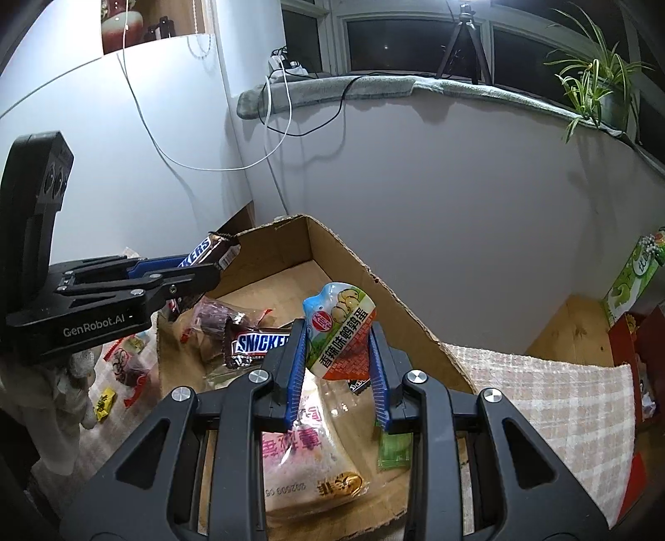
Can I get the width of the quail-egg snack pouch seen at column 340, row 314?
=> roughly 1.0in
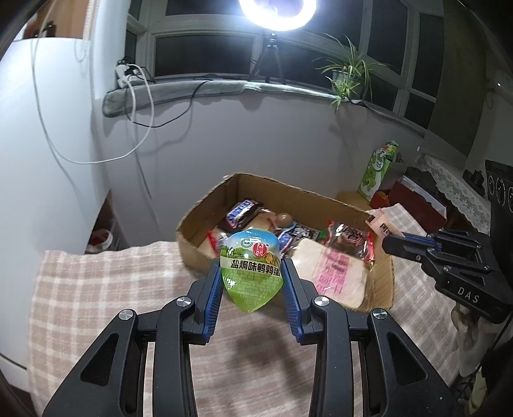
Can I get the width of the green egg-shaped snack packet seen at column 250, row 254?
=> roughly 1.3in
